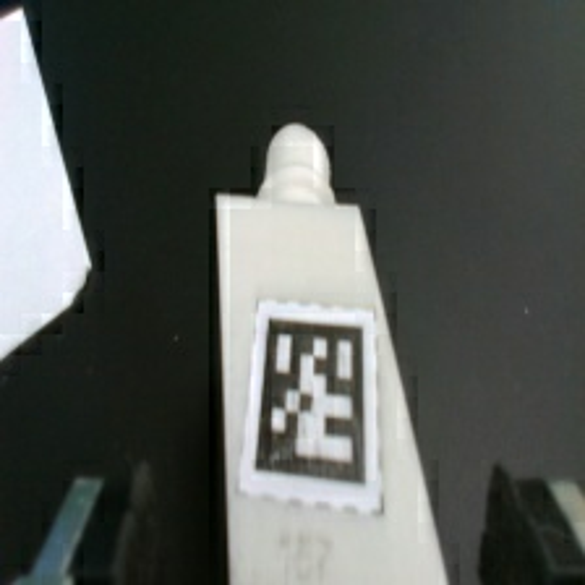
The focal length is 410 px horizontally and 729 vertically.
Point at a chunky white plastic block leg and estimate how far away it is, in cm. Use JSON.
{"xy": [325, 484], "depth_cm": 7.3}
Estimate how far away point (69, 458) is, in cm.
11.5
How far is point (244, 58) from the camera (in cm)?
18.9
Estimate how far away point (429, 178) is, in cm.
15.5
